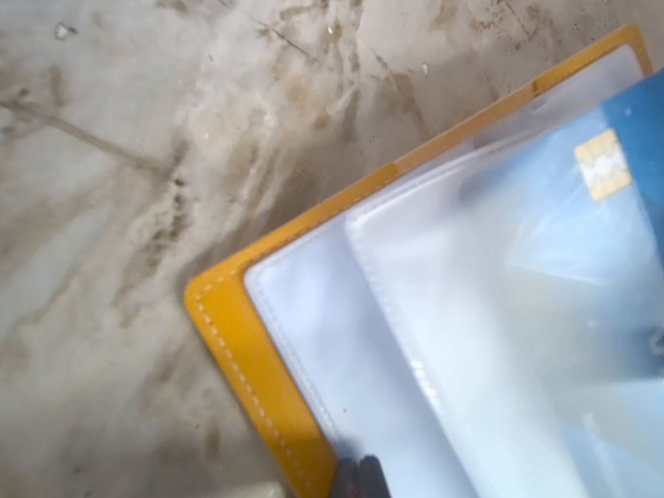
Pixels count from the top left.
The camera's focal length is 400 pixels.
* **the surface at <380, 382> depth value:** 4 inches
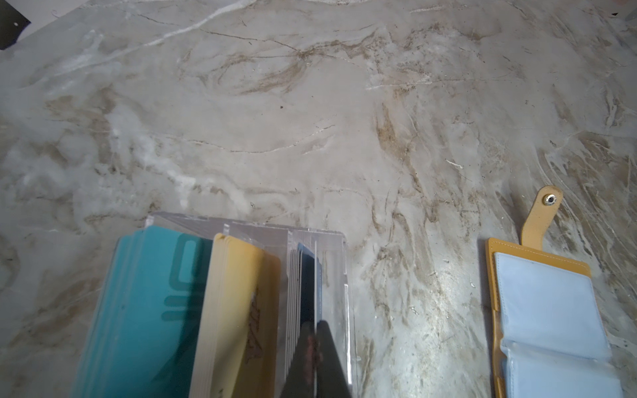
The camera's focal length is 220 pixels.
* **the surface at <352, 14> depth value:** 11 inches
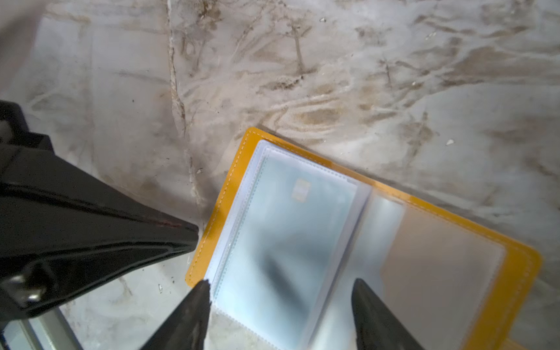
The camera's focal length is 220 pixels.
* **the surface at <158, 77> depth value:** 7 inches
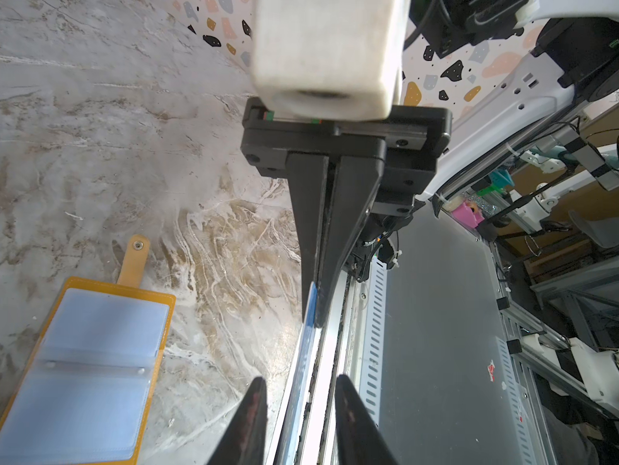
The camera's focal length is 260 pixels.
* **the surface at <165, 408> depth value:** 10 inches
